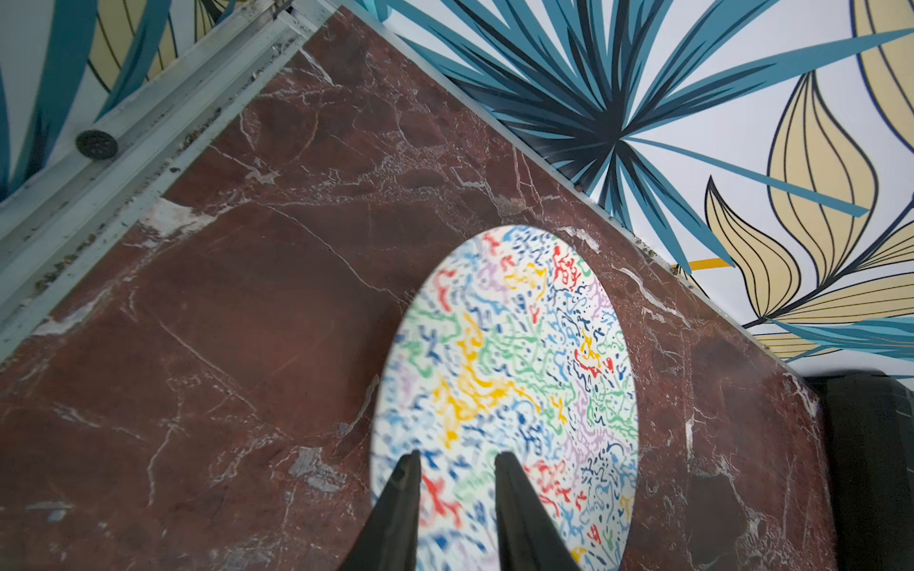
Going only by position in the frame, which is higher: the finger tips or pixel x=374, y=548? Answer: the finger tips
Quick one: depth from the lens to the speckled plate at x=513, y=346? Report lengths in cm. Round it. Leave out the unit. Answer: 22
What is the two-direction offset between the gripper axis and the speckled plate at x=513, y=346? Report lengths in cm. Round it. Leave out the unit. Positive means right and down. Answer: (4, 5)
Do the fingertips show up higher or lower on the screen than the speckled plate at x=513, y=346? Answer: lower
